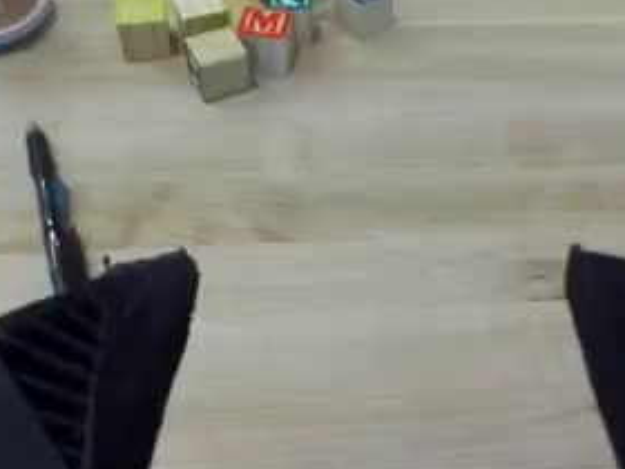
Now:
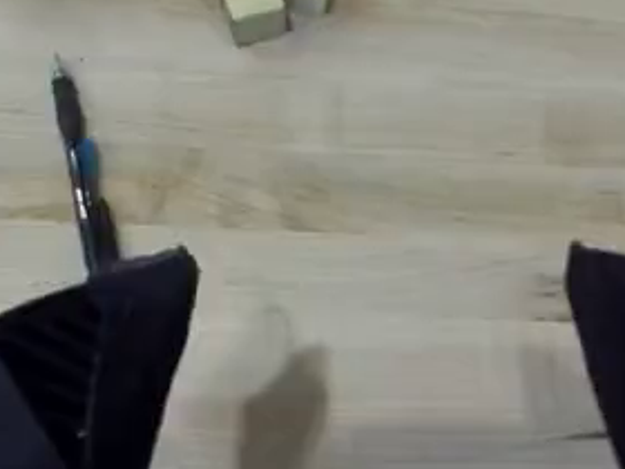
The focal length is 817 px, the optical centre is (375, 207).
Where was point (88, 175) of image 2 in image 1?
[59, 208]
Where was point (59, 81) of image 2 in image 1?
[32, 136]
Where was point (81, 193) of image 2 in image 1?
[52, 221]
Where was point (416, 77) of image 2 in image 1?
[378, 112]
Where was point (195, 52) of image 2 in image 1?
[165, 110]
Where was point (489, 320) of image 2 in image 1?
[481, 304]
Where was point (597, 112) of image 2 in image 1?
[557, 125]
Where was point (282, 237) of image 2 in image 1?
[257, 249]
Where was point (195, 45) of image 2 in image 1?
[165, 105]
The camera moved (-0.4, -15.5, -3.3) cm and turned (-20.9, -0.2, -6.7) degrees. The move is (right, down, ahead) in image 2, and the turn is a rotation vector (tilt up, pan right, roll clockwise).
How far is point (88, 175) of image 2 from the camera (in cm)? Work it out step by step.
In image 1: (59, 208)
Lens distortion: small
Without the rotation = (59, 208) rotated by (20.9, 0.2, 6.7) degrees = (58, -144)
Parallax in y = -144 - 175 = -319 px
Pixels from centre = -144 - 207 = -351 px
Depth = (focal length * move down - pixels from centre * move ahead) / parallax = (817 * (-15.5) - (-351) * (-3.3)) / (-319) = (-12663.5 - 1158.3) / (-319) = -13821.8 / (-319) = 43.3 cm
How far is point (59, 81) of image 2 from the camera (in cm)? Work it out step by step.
In image 1: (32, 136)
Lens distortion: small
Without the rotation = (32, 136) rotated by (20.9, 0.2, 6.7) degrees = (26, -235)
Parallax in y = -235 - 81 = -316 px
Pixels from centre = -235 - 207 = -442 px
Depth = (focal length * move down - pixels from centre * move ahead) / parallax = (817 * (-15.5) - (-442) * (-3.3)) / (-316) = (-12663.5 - 1458.6) / (-316) = -14122.1 / (-316) = 44.7 cm
